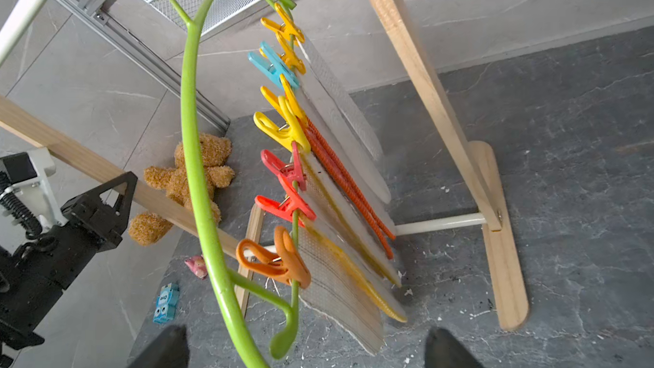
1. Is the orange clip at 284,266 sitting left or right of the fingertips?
To grasp the orange clip at 284,266, the jaws have to slide left.
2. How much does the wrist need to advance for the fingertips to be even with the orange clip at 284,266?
Along where the gripper points, the separation between its tips and the orange clip at 284,266 is 10.4 centimetres.
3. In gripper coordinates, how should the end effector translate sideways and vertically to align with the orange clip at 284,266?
To line the gripper up with the orange clip at 284,266 in its own frame, it should move 1.9 centimetres to the left and 7.2 centimetres down.
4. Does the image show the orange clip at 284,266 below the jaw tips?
No.
